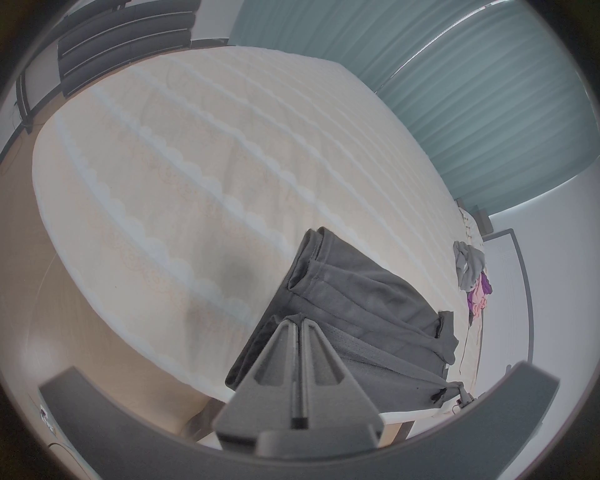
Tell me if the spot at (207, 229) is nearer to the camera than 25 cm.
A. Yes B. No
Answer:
A
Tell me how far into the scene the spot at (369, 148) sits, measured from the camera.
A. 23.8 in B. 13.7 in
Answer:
B
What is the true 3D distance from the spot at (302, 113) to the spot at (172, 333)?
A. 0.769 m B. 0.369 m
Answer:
B
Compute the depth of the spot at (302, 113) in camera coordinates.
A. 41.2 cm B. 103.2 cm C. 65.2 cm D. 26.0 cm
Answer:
D
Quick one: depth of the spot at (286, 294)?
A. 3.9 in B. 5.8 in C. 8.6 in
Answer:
B
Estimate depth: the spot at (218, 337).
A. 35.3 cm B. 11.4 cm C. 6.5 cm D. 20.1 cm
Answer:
B
